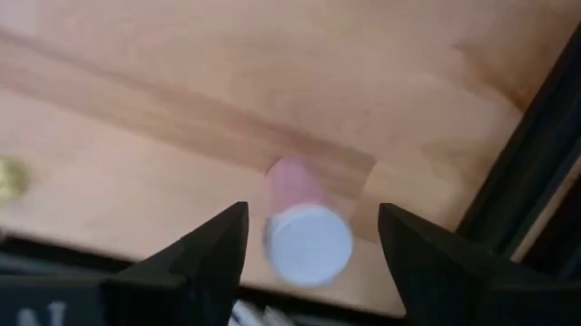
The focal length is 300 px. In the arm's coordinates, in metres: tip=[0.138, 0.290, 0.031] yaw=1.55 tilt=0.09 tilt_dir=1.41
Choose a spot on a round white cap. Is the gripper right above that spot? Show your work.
Round white cap: at (307, 240)
Spot straight below the gripper: (318, 212)
Offset right in the picture ≈ -0.007 m
Offset up in the picture ≈ 0.002 m
Picture right, in the arm's axes = (cos(yaw), sin(yaw)) = (cos(1.55), sin(1.55)) = (0.021, 1.000)
Picture up, in the arm's axes = (-sin(yaw), cos(yaw)) = (-1.000, 0.021)
Move = offset right * picture right + offset up * picture up = -0.007 * (0.021, 1.000) + 0.002 * (-1.000, 0.021) = (-0.002, -0.007) m
New position = tip + move = (0.138, 0.290) + (-0.002, -0.007) = (0.136, 0.283) m
Length of the move = sqrt((-0.002)^2 + (-0.007)^2) = 0.007 m
Lined up (within 0.02 m)? 0.007 < 0.02, so yes
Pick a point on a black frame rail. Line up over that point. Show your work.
Black frame rail: at (523, 181)
Spot straight below the gripper: (318, 212)
Offset right in the picture ≈ 0.113 m
Offset up in the picture ≈ -0.007 m (as if seen from straight overhead; perspective puts the point's pixel above the landing spot)
Picture right, in the arm's axes = (cos(yaw), sin(yaw)) = (cos(1.55), sin(1.55)) = (0.021, 1.000)
Picture up, in the arm's axes = (-sin(yaw), cos(yaw)) = (-1.000, 0.021)
Move = offset right * picture right + offset up * picture up = 0.113 * (0.021, 1.000) + (-0.007) * (-1.000, 0.021) = (0.009, 0.113) m
New position = tip + move = (0.138, 0.290) + (0.009, 0.113) = (0.147, 0.403) m
Length of the move = sqrt(0.009^2 + 0.113^2) = 0.113 m
Lined up before the move (within 0.02 m)? 0.113 >= 0.02, so no
